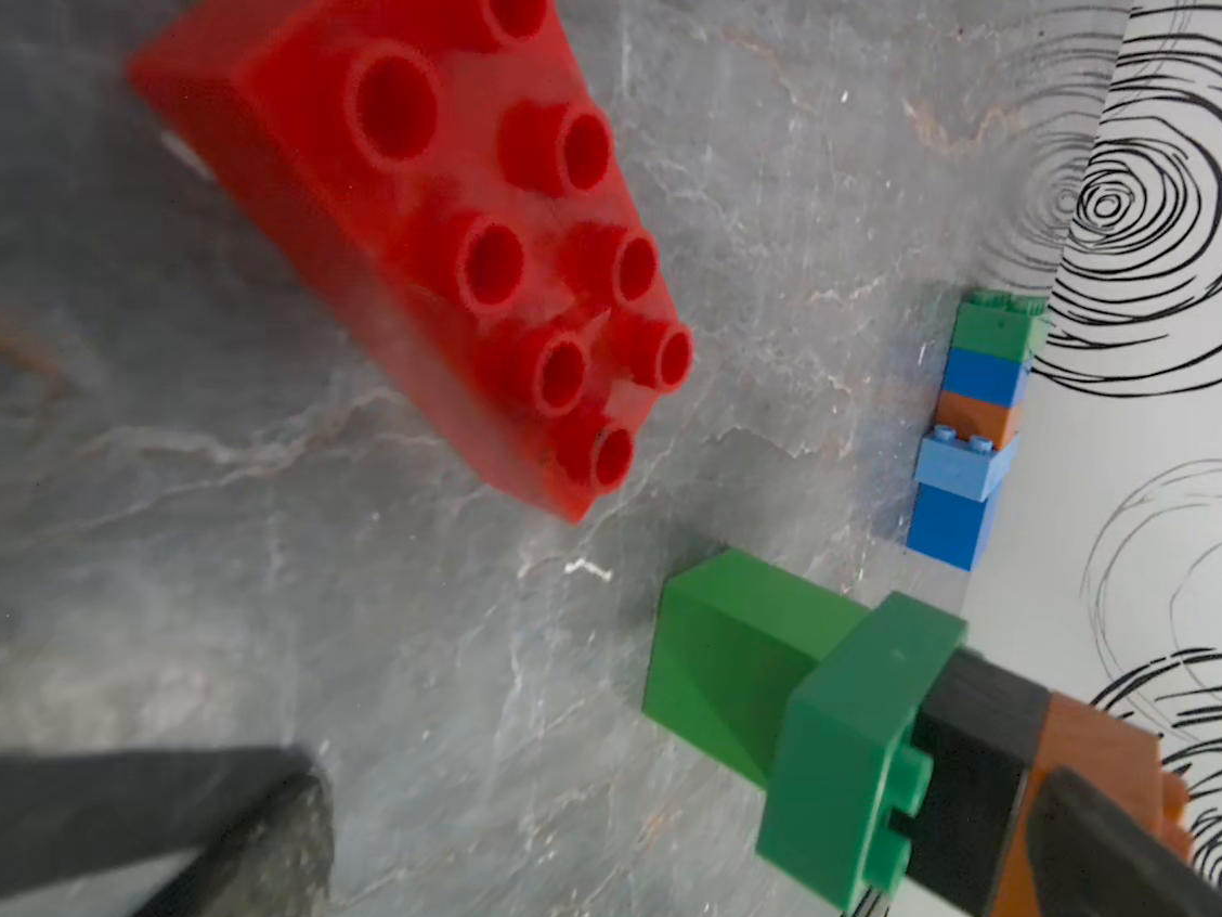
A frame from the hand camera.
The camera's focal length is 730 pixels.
What would you say the width of the green brick located at column 850, row 772 is? A rough figure will do.
1 inch

Which is closer to the camera if you compare the blue brick located at column 952, row 524 and the green brick located at column 850, row 772?
a) the green brick
b) the blue brick
a

Could you work out the distance between the green brick located at column 850, row 772 and the blue brick located at column 952, row 524?
a) 19 inches
b) 10 inches
c) 3 inches
d) 5 inches
b

